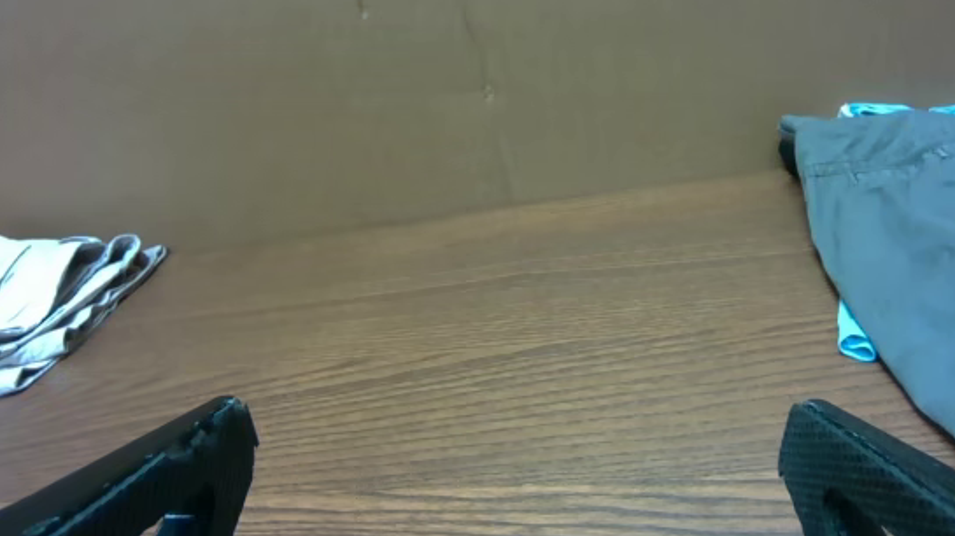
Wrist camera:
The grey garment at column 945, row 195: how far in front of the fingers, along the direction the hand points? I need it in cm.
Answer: 29.9 centimeters
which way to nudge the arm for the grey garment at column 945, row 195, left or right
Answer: right
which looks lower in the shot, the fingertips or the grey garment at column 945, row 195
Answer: the fingertips
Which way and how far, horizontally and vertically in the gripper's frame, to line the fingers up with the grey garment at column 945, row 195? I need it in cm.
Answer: 30.0 centimeters to the right and 7.8 centimeters down
